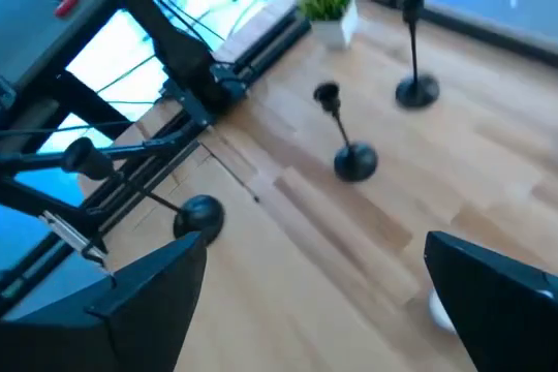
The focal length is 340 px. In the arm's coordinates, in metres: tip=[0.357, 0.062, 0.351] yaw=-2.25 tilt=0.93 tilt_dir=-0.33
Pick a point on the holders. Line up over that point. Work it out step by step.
Holders: at (352, 156)
Spot straight below the gripper: (424, 331)
Offset right in the image ≈ -0.061 m
Offset up in the image ≈ 0.254 m
Image right, in the arm's axes = (cos(yaw), sin(yaw)) = (cos(-2.25), sin(-2.25)) = (-0.628, -0.778)
Image up, in the arm's axes = (-sin(yaw), cos(yaw)) = (0.778, -0.628)
Move = offset right × image right + offset up × image up = -0.061 × (-0.628, -0.778) + 0.254 × (0.778, -0.628) = (0.236, -0.112) m
New position = tip + move = (0.357, 0.062) + (0.236, -0.112) = (0.593, -0.050) m
Distance to move = √(0.236² + (-0.112)²) = 0.261 m
Lined up to begin with (within 0.02 m)? 0.261 ≥ 0.02, so no
